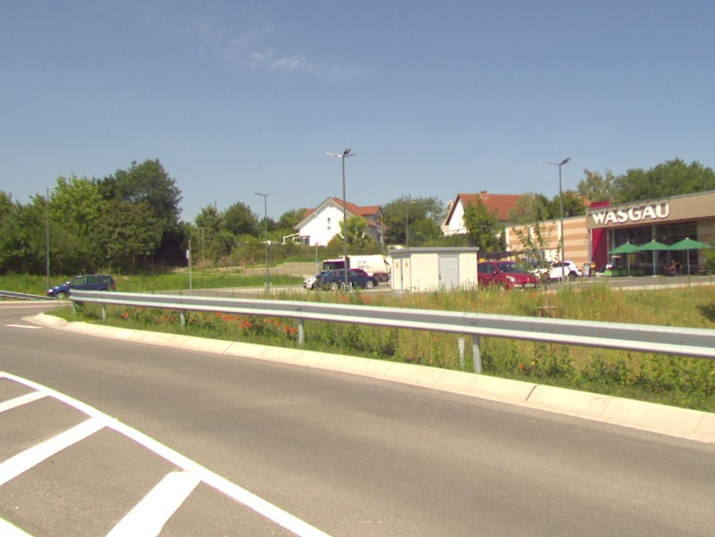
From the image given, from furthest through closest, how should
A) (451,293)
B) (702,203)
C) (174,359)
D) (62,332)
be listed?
(702,203) > (451,293) > (62,332) > (174,359)

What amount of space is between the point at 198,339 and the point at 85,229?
69.6 metres

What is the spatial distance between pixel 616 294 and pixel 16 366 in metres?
24.1

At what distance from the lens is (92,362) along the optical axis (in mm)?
11088

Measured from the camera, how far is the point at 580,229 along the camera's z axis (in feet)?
247

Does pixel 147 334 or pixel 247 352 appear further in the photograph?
pixel 147 334

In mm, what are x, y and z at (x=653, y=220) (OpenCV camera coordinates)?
(25943, -4026, 58706)

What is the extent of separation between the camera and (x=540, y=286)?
29542mm

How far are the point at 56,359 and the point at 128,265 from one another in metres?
69.7

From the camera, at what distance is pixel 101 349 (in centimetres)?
1310

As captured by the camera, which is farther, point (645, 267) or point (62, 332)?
point (645, 267)

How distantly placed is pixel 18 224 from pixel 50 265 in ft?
16.4

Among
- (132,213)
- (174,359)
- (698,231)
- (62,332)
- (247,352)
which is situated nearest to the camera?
(174,359)

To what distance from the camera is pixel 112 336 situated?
51.5 ft

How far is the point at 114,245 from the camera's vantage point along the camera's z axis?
2983 inches

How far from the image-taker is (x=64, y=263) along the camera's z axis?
7440 centimetres

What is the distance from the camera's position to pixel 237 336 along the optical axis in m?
14.0

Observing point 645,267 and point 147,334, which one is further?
point 645,267

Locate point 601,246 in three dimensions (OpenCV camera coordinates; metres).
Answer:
(25.14, -2.17, 69.44)

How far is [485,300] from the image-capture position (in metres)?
27.9

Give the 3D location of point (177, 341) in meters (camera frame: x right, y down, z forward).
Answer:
(-3.55, 1.40, 13.91)

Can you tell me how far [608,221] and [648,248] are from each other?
7598 mm

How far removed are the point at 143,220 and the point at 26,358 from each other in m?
68.4
